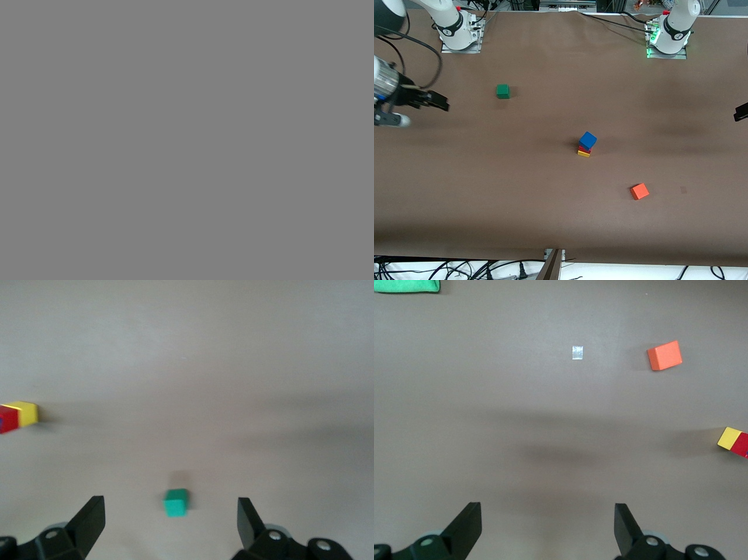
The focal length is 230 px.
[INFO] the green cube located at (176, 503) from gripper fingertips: 419 mm
